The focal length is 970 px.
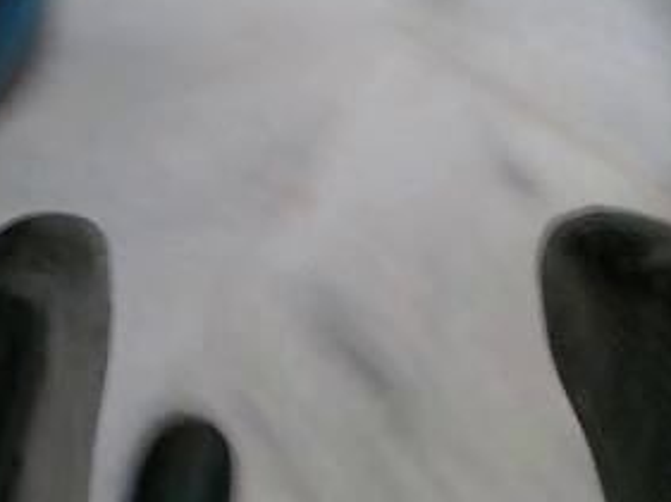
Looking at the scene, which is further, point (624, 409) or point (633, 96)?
point (633, 96)

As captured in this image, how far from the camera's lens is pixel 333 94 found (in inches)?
26.48

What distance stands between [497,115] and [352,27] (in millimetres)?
119

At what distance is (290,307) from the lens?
26.05 inches

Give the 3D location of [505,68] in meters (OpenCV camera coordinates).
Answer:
(0.116, -0.130, 0.688)

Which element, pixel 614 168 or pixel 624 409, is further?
pixel 614 168

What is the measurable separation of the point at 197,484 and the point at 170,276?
141mm

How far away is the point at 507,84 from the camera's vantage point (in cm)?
68.8

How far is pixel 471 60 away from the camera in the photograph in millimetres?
685

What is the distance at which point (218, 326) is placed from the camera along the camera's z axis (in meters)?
0.66

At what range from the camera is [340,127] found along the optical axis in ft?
2.21

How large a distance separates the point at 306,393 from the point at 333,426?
2.8 cm

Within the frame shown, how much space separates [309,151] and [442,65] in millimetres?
112

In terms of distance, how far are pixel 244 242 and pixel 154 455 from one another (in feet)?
0.50

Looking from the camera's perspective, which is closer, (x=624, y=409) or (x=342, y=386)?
(x=624, y=409)

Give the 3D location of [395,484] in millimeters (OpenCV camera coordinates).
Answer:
(37, 153, 663)

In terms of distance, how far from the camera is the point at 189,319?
655mm

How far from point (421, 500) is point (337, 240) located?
18.1cm

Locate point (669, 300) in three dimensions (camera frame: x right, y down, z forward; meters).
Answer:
(0.025, 0.004, 0.079)

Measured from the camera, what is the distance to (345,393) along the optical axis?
2.173ft

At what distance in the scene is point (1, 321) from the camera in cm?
6.7
